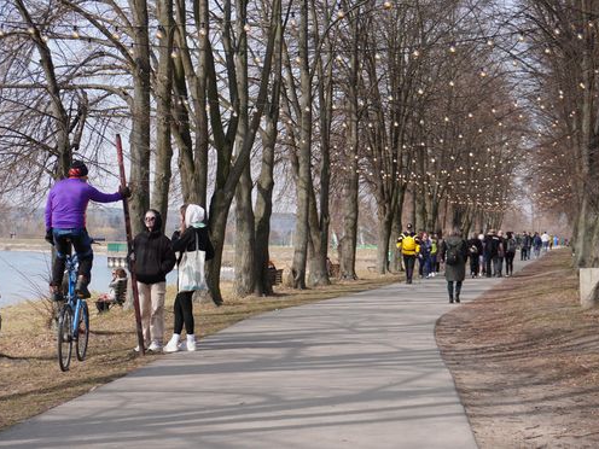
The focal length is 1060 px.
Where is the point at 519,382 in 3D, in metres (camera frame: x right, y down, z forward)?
(2.23, 1.60, 10.70)

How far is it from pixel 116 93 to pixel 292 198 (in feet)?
77.0

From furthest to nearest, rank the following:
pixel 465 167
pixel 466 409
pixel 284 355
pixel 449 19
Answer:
pixel 465 167 → pixel 449 19 → pixel 284 355 → pixel 466 409

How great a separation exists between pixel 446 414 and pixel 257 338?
239 inches

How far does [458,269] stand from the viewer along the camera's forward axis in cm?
2226

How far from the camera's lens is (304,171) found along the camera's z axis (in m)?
29.8

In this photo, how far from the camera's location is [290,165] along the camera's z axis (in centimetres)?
4081

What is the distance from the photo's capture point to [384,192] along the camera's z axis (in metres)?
42.9

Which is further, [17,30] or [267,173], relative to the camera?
[267,173]

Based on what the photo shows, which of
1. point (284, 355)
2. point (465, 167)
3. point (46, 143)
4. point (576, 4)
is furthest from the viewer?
point (465, 167)

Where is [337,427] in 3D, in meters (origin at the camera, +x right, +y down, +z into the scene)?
(0.27, 1.45, 7.53)

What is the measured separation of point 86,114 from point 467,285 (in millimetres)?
15135

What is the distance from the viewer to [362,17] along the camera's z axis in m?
32.9

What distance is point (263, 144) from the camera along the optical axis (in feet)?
88.8

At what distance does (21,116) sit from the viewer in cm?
2023

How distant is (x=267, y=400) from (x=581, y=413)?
8.56 ft

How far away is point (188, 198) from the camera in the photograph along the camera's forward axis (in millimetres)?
21118

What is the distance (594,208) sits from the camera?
30.7m

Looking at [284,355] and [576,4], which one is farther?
[576,4]

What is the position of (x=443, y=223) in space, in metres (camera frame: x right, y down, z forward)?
(9.17, -0.04, 67.09)

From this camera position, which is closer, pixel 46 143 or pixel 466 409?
pixel 466 409

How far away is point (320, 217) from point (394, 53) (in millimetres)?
6272

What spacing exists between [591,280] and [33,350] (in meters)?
10.4
